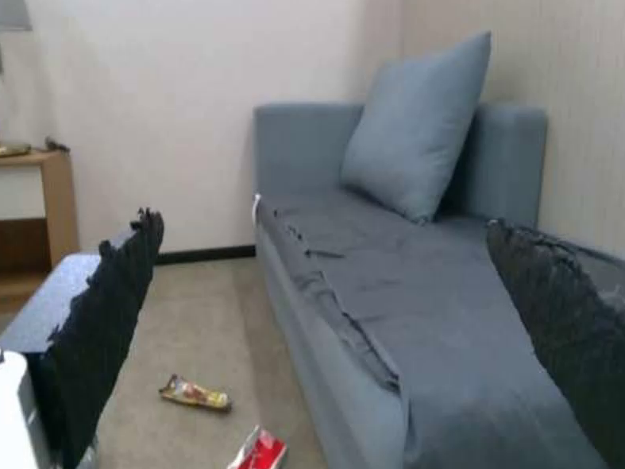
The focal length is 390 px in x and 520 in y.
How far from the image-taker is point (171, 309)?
1.469 m

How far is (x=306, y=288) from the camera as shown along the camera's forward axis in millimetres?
854

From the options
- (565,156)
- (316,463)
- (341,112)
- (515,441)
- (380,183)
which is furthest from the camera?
(341,112)

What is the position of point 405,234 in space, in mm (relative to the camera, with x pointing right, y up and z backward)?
(267, 2, -1133)

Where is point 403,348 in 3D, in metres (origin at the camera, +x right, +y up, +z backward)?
(0.142, -0.133, -0.613)

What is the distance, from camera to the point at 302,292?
87.3 cm

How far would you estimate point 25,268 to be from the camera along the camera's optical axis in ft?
5.009

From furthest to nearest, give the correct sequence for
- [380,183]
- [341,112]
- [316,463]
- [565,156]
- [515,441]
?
[341,112], [380,183], [565,156], [316,463], [515,441]

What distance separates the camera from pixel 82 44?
1588 millimetres

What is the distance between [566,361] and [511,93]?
143.4 cm

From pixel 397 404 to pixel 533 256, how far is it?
0.465m

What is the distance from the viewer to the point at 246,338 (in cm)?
131.3

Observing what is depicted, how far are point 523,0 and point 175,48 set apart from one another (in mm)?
1365

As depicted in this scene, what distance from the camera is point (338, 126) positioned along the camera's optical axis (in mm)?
1793

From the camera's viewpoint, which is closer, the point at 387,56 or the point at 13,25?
the point at 13,25

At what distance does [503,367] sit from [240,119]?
4.951 ft

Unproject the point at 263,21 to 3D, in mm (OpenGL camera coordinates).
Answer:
(-232, 752, -1785)

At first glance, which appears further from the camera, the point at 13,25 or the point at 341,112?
the point at 341,112

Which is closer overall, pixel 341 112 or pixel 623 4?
pixel 623 4

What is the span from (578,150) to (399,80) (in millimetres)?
628

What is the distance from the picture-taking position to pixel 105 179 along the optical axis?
1699mm

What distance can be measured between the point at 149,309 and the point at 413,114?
3.677 feet

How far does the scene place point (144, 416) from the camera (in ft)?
3.185
